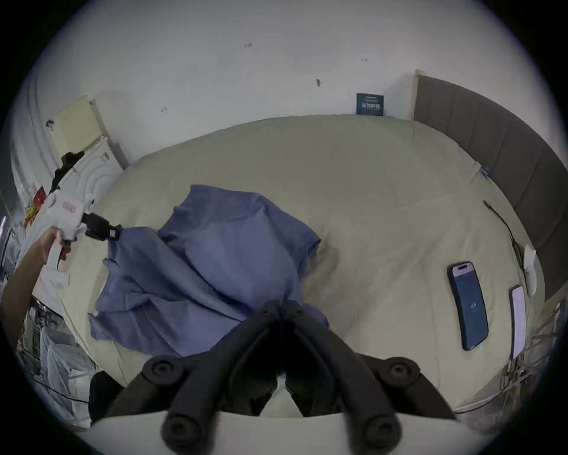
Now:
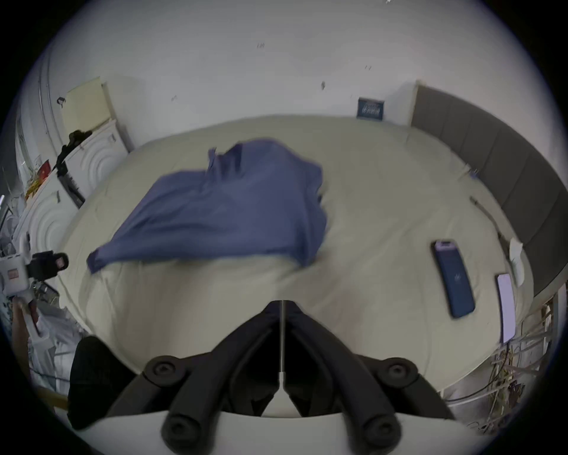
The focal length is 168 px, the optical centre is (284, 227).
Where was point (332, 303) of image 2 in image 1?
hidden
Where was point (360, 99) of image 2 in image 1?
[359, 95]
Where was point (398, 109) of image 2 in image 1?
[399, 102]
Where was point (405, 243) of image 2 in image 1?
[420, 271]
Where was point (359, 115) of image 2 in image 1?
[359, 111]
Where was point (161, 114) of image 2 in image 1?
[152, 127]
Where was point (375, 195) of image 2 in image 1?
[386, 214]
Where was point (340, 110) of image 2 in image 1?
[338, 107]
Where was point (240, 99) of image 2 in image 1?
[232, 105]
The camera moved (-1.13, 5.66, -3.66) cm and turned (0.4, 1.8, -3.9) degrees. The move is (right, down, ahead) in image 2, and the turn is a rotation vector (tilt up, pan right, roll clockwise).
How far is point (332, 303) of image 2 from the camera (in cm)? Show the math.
In image 1: hidden, so can't triangulate
Depth ~ 19.9 cm
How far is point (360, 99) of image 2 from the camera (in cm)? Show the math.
In image 1: (359, 95)
Lens distortion: too large to triangulate
Depth ~ 76.0 cm
